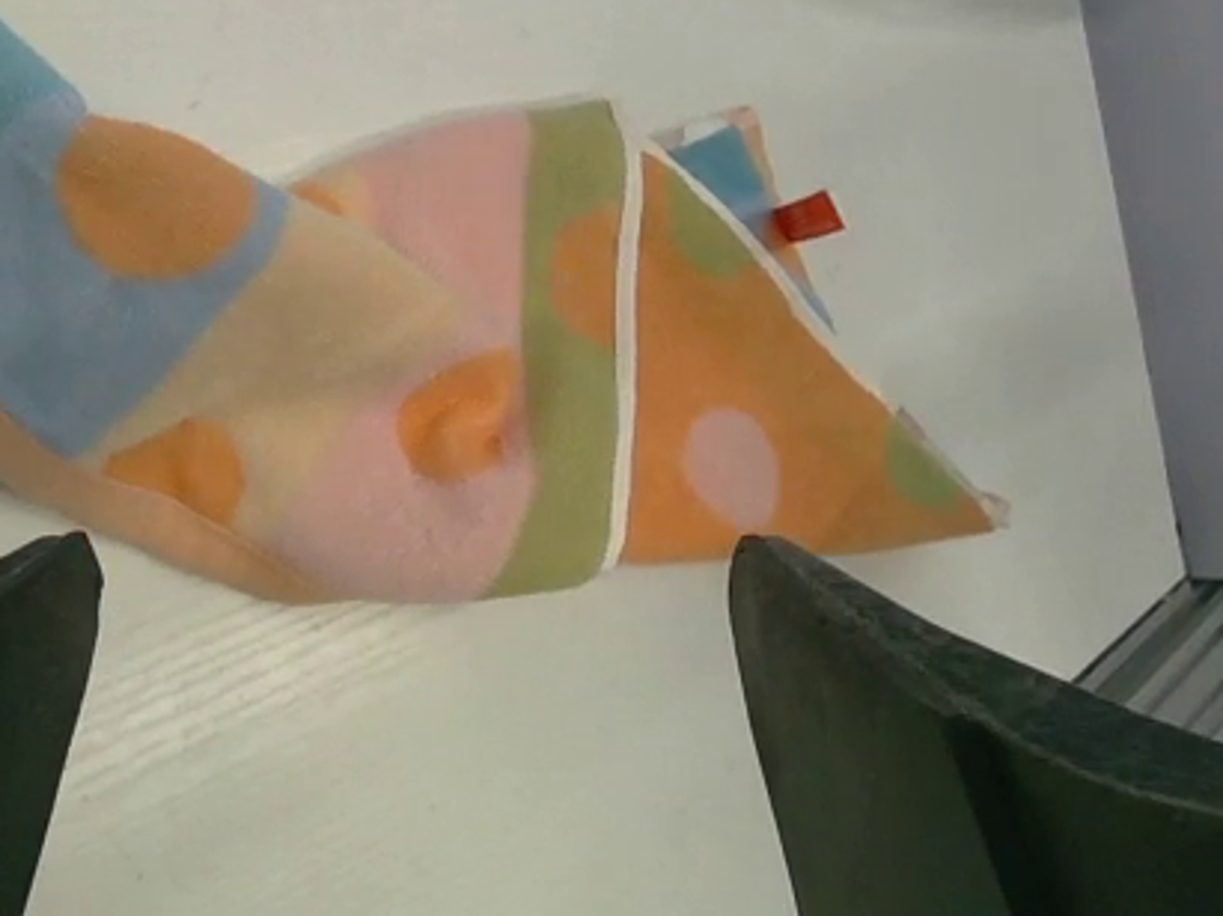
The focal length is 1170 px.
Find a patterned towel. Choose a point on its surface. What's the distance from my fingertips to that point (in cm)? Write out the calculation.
Where the fingertips would meet: pixel (411, 557), depth ≈ 14.9 cm
Patterned towel: pixel (486, 361), depth ≈ 32.9 cm
Ahead = object depth − fingertip depth = 32.9 − 14.9 = 18.0 cm
Right of the fingertips ≈ 1.4 cm
Down from the fingertips ≈ -3.6 cm
Total distance = √(ahead² + right² + down²) = √(18.0² + 1.4² + (-3.6)²) = 18.4 cm
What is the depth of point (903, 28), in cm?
53.3
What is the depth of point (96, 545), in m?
0.29
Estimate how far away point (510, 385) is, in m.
0.34
